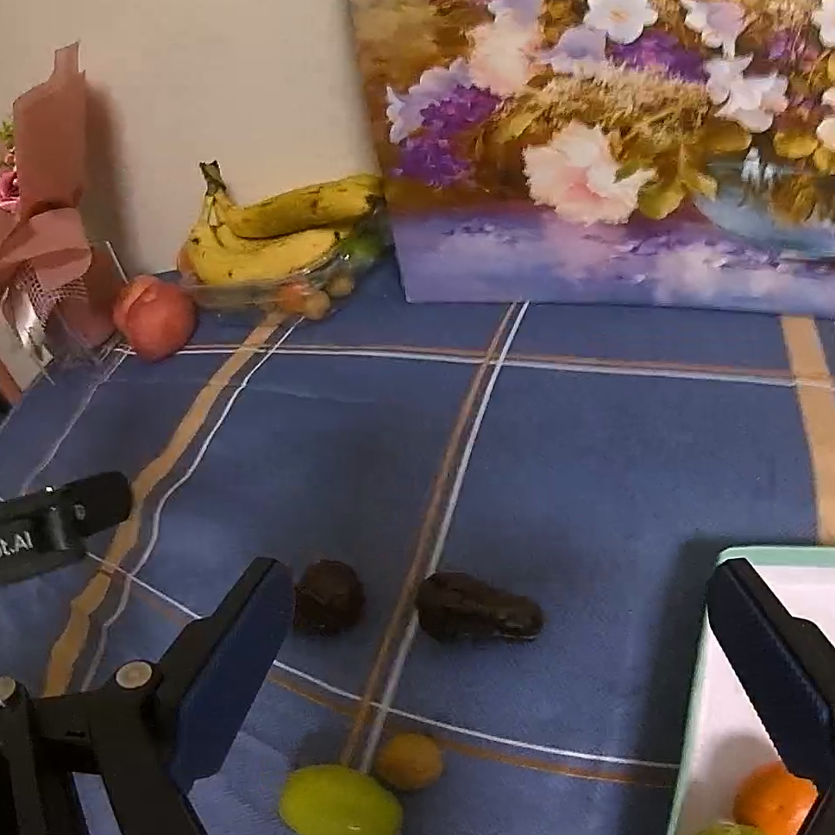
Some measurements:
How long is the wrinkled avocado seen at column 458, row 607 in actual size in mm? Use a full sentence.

The maximum extent of the wrinkled avocado seen at column 458, row 607 is roughly 51 mm.

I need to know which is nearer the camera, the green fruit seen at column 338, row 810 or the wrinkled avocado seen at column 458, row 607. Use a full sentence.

The nearer to the camera, of the green fruit seen at column 338, row 810 and the wrinkled avocado seen at column 458, row 607, is the green fruit.

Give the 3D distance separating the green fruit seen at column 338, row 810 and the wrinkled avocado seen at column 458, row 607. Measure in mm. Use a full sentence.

The green fruit seen at column 338, row 810 and the wrinkled avocado seen at column 458, row 607 sit about 99 mm from each other.

